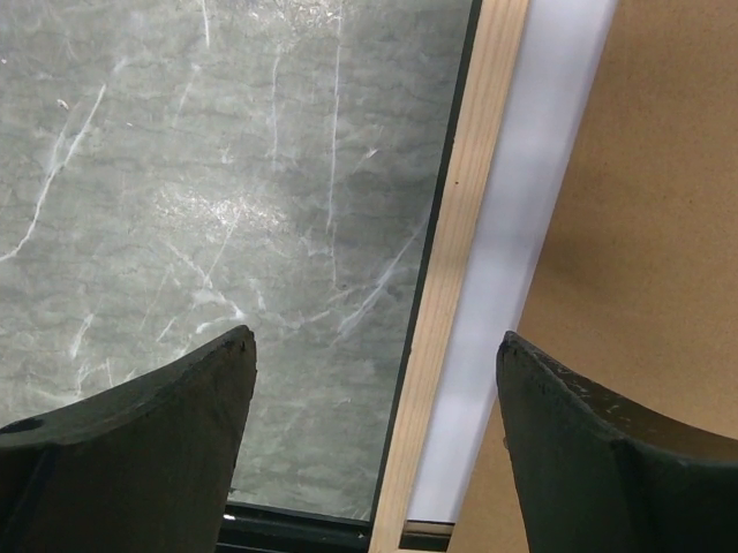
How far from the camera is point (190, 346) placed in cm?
23.4

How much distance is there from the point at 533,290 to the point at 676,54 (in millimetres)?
100

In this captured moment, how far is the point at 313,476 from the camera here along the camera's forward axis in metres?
0.267

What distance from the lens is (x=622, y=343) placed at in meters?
0.192

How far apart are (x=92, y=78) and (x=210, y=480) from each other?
0.504 feet

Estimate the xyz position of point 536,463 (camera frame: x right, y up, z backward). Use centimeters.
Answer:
(3.6, -4.0, -10.4)

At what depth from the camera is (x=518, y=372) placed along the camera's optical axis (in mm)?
121

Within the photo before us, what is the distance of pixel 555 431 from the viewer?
0.301 ft

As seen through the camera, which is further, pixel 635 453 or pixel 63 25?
pixel 63 25

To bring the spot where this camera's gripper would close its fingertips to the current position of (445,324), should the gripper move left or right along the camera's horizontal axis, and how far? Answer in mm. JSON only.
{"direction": "right", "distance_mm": 30}

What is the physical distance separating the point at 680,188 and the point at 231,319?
188 mm

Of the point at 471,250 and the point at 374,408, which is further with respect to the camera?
the point at 374,408

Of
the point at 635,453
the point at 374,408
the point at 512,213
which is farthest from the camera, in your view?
the point at 374,408

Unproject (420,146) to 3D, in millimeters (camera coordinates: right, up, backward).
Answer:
(20, 51, -194)

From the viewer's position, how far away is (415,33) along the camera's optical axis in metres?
0.178

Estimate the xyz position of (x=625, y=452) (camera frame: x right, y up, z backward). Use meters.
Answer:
(0.034, -0.024, -0.064)

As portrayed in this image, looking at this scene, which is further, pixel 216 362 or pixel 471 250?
pixel 471 250

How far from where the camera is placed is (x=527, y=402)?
0.111m

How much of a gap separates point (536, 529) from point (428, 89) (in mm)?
149

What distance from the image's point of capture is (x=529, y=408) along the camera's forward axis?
4.31 inches

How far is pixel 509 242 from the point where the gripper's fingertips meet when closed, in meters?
0.084

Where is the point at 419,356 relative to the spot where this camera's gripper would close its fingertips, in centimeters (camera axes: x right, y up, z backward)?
(2.0, -1.6, -6.6)

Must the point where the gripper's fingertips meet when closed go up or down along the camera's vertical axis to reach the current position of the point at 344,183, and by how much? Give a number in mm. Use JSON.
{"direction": "up", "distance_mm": 56}

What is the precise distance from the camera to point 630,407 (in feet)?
0.284

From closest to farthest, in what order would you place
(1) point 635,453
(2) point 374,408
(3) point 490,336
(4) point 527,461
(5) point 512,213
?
(1) point 635,453 → (4) point 527,461 → (5) point 512,213 → (3) point 490,336 → (2) point 374,408

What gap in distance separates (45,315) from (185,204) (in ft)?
0.285

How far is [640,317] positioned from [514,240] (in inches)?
2.24
